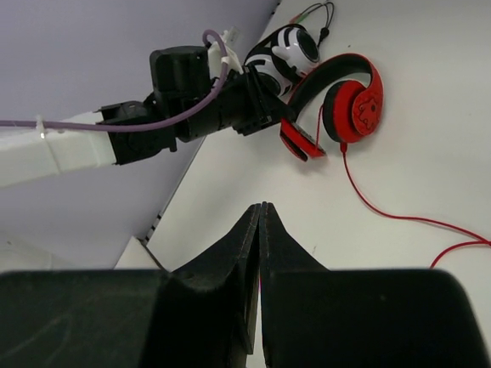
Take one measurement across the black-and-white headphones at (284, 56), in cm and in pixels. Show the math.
Physical span ≈ 9.9 cm
Opposite edges: (266, 37), (303, 76)
Span in the image = √((303 − 266)² + (76 − 37)²) = 54 px
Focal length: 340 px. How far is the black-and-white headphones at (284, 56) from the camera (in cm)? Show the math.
Depth = focal length × physical span ÷ span in the image = 340 × 9.9 ÷ 54 = 62.3 cm
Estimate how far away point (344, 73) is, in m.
0.566
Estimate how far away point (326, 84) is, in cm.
59.1
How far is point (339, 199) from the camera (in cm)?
47.5
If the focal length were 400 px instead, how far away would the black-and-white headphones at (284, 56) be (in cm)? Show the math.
Depth = focal length × physical span ÷ span in the image = 400 × 9.9 ÷ 54 = 73.3 cm
